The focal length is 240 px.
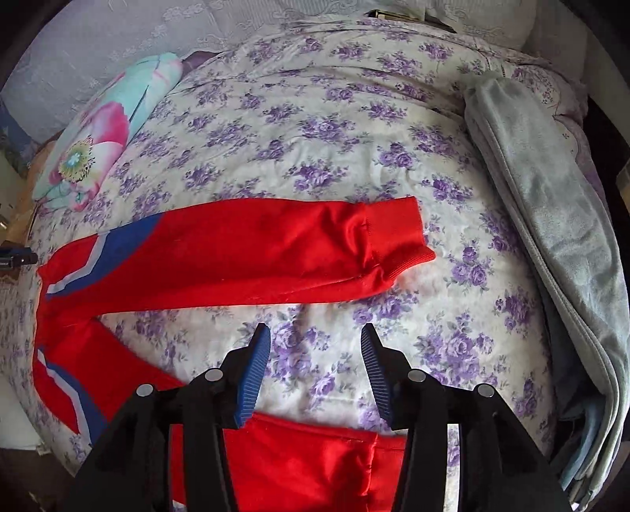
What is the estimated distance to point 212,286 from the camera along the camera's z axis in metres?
0.223

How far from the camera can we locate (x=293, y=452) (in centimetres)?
16.0

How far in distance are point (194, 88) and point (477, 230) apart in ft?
1.978

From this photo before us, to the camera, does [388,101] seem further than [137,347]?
Yes

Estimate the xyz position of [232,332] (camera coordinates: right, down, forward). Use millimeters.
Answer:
(-76, 59, 207)

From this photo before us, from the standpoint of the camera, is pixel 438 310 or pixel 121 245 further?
pixel 121 245

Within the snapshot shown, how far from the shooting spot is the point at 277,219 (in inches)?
9.31

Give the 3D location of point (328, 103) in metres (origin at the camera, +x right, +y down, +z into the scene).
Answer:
(0.019, -0.256, 0.314)

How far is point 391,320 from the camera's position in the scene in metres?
0.201

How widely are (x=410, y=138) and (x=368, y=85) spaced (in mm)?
130

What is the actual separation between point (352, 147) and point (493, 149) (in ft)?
0.598

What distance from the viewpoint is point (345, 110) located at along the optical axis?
30.6cm

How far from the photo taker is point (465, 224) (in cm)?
22.6

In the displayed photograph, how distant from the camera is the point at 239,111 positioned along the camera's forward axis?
342 mm

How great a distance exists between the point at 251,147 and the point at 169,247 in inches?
6.77

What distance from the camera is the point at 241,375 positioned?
7.8 centimetres

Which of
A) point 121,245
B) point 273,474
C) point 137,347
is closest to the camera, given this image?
point 273,474

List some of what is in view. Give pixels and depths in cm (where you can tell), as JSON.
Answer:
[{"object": "folded grey blanket", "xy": [551, 236]}, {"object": "purple-flowered sheet", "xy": [315, 138], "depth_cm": 28.9}]
